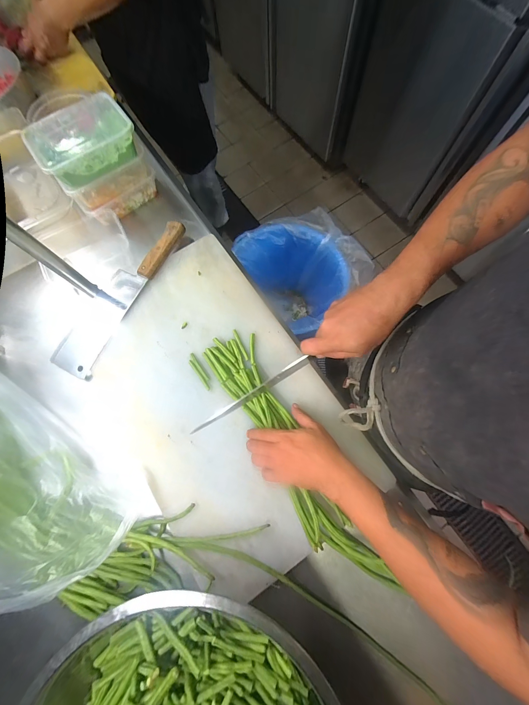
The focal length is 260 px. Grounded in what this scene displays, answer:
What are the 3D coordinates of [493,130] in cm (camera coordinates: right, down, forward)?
(82.3, -80.0, 95.1)

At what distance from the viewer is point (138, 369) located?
1.649 feet

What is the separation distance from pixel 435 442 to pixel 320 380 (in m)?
0.231

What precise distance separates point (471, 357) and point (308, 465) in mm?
236

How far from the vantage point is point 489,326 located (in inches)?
8.68

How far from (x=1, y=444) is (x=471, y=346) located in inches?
27.65

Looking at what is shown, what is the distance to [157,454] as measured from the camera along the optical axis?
460 millimetres

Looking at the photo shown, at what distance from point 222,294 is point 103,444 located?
0.352m

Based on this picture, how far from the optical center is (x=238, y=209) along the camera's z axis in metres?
1.686

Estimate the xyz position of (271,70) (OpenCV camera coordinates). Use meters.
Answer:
(0.039, -1.654, 1.552)

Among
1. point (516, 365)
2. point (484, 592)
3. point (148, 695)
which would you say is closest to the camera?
point (516, 365)

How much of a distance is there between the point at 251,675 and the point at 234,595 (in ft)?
0.283

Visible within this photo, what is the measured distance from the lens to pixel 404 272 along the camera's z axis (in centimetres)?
30.7

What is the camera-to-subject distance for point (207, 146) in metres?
1.074

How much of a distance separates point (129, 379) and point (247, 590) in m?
0.393

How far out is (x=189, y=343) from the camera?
510mm

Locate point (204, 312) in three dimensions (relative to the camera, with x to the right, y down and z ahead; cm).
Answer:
(-11.8, -7.9, 52.2)

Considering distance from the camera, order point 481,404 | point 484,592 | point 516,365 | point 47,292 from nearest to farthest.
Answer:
point 516,365 < point 481,404 < point 484,592 < point 47,292

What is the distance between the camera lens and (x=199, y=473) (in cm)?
43.9

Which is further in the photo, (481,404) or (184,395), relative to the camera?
(184,395)

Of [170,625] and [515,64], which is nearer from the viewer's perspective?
[170,625]

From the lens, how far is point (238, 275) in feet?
1.770
